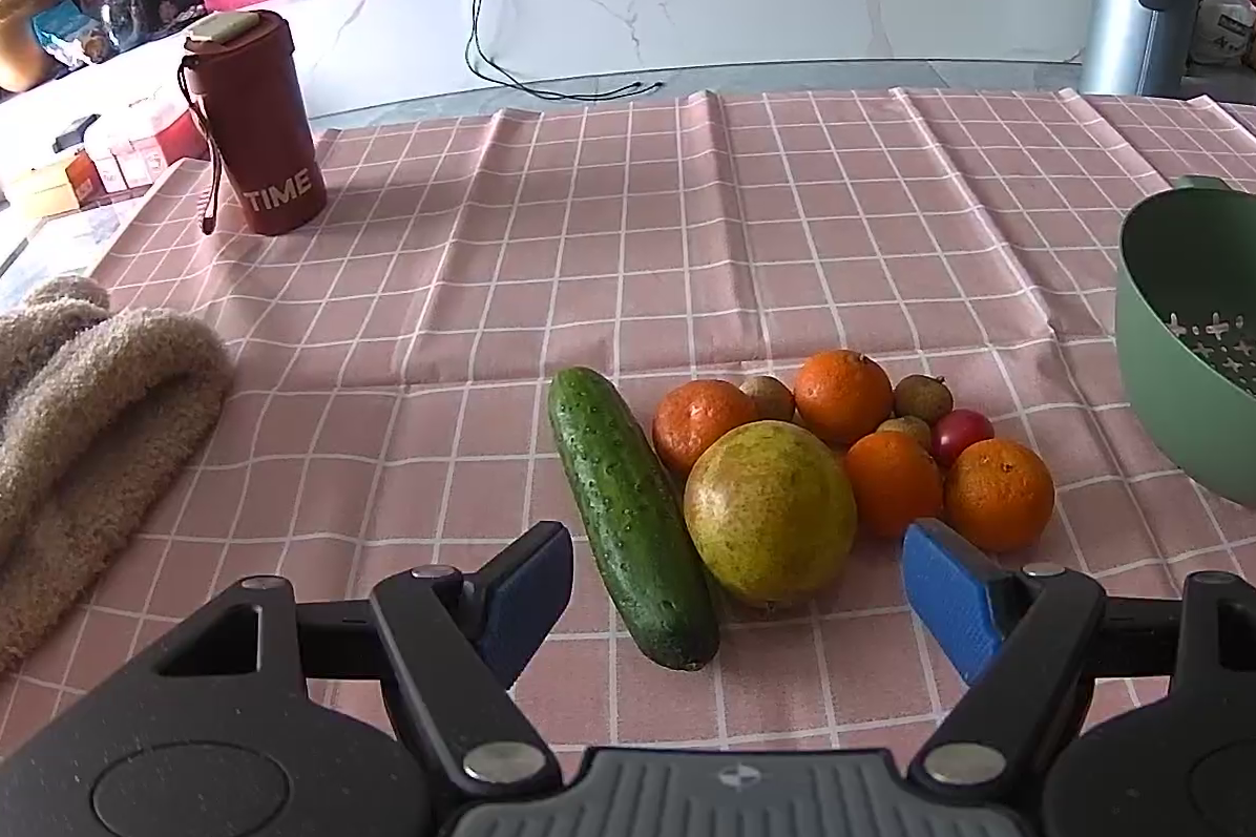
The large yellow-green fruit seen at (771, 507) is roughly 0.058 metres across.
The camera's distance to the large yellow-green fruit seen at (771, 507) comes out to 0.260 metres.
